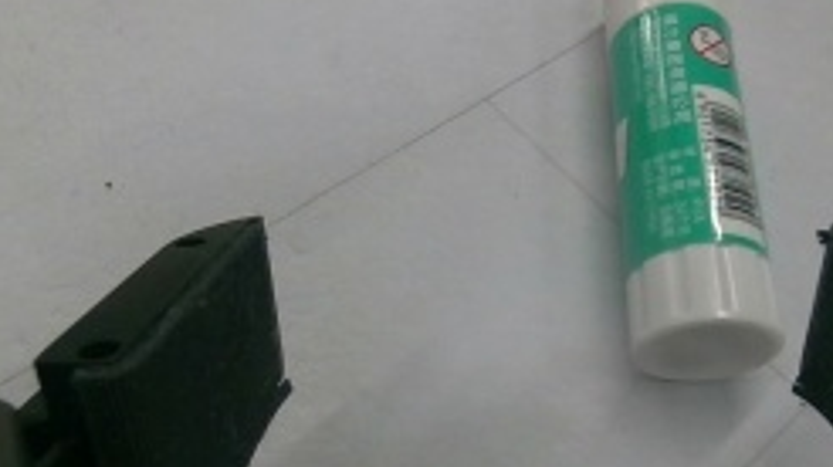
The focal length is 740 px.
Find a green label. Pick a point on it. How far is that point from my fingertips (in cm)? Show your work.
Where the fingertips would meet: at (527, 303), depth ≈ 10.8 cm
Green label: at (689, 150), depth ≈ 12.8 cm
Ahead = object depth - fingertip depth = 12.8 - 10.8 = 2.0 cm
Right of the fingertips ≈ 2.9 cm
Down from the fingertips ≈ -2.8 cm
Total distance = √(ahead² + right² + down²) = √(2.0² + 2.9² + (-2.8)²) = 4.5 cm
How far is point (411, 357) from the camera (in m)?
0.134
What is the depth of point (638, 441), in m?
0.130
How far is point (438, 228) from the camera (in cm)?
14.6
